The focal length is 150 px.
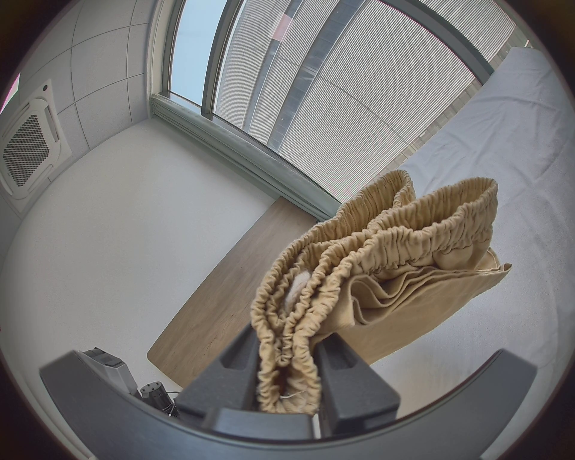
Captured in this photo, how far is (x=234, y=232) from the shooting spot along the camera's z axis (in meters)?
1.103

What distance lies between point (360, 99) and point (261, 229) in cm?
109.3

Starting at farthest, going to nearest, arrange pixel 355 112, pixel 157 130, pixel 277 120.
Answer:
pixel 157 130
pixel 277 120
pixel 355 112

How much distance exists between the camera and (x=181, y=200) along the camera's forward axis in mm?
1054

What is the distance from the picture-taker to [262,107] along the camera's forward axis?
1.023 metres

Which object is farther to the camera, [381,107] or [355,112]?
[355,112]

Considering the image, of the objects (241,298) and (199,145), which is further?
(199,145)

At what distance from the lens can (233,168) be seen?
137.3cm

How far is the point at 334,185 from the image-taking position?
1188 millimetres

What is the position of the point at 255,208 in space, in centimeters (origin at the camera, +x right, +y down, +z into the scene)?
(-26.2, -17.9, 128.4)

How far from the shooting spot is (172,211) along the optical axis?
3.232 feet

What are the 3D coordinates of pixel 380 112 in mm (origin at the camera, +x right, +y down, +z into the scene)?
(557, -699, 696)

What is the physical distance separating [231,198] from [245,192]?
0.147m

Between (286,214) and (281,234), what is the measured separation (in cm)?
20.1

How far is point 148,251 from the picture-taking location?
801 millimetres

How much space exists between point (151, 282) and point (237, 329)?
59.5cm

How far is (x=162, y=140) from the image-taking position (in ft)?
4.085

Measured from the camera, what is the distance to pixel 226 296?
0.835 m

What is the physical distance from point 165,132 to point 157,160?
1.670ft

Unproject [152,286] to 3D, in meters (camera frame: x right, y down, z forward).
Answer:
(-0.808, 0.338, 0.719)

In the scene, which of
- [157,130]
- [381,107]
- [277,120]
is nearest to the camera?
[381,107]

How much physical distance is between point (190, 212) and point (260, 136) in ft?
2.810

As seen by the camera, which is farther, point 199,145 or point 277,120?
point 199,145
